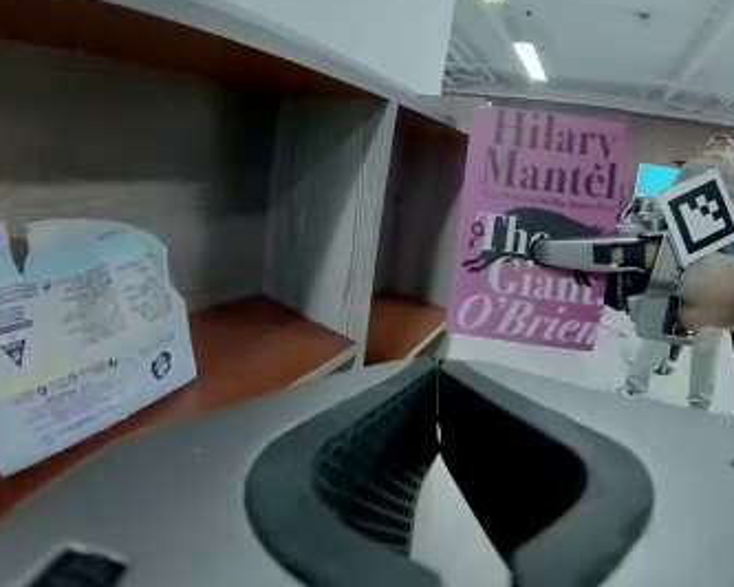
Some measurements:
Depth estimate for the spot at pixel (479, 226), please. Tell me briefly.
321 mm from the camera.
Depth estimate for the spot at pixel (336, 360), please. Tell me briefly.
285 mm from the camera.
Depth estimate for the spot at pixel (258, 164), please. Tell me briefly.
310 mm from the camera.
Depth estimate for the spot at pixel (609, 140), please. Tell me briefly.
248 mm from the camera.
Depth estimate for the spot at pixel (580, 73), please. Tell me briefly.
3220 mm from the camera.
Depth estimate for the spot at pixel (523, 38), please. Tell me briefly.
2784 mm from the camera.
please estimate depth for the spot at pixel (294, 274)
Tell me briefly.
About 332 mm.
